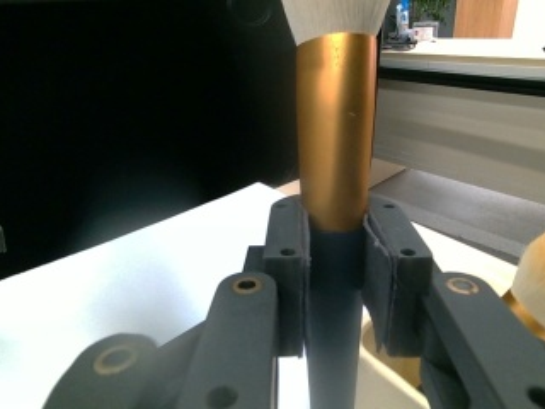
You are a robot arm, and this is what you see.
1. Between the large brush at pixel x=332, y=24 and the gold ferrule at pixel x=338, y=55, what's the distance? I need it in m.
0.007 metres
